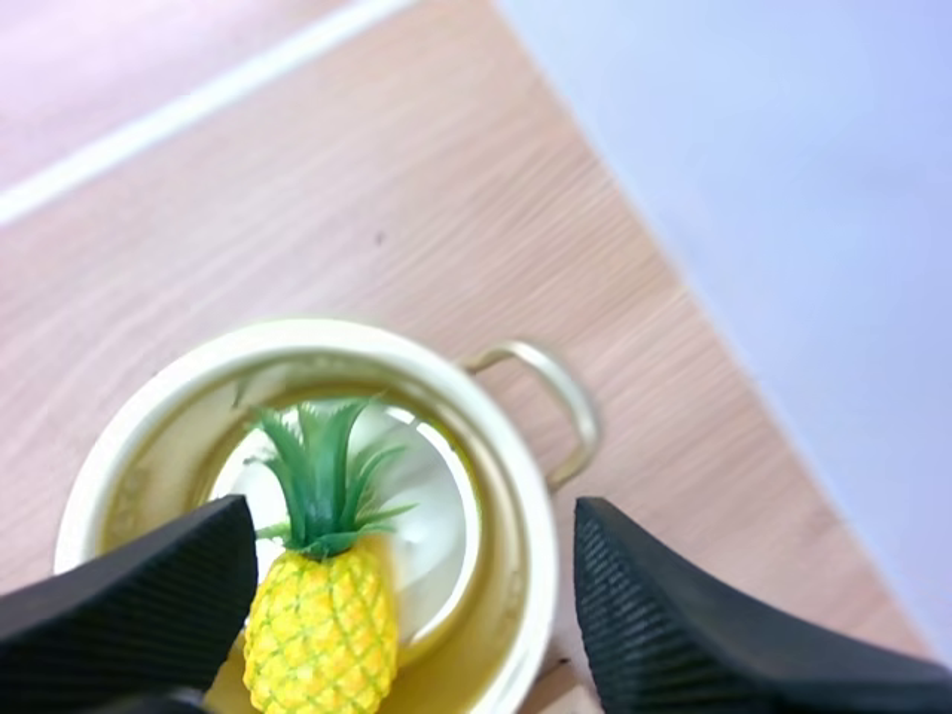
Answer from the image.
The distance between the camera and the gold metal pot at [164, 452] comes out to 8 inches.
